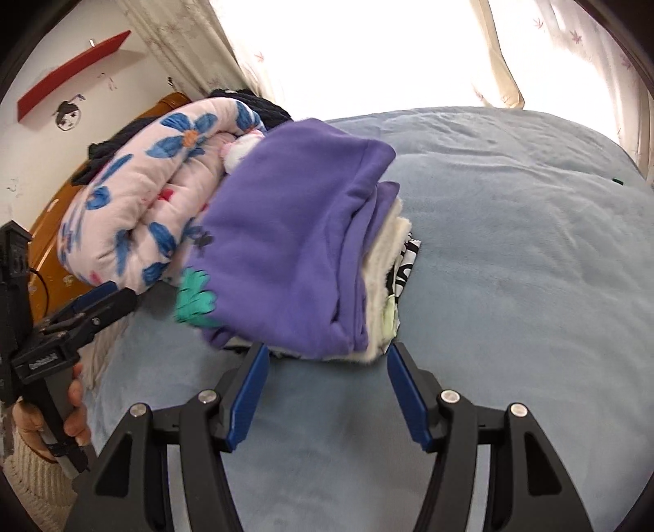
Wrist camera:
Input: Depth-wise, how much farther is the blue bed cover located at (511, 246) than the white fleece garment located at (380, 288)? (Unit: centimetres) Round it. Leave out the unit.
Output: 8
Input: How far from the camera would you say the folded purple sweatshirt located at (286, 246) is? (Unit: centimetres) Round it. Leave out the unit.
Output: 24
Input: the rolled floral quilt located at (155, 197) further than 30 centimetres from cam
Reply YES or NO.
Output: YES.
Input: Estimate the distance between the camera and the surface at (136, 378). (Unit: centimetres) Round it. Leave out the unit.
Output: 46
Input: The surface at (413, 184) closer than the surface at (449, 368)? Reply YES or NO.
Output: NO.
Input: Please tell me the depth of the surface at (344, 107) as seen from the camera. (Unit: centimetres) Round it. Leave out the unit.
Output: 86
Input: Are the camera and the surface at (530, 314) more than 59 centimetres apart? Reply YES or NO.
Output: NO.
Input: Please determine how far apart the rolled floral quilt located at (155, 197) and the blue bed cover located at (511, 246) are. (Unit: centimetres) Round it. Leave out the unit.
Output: 73
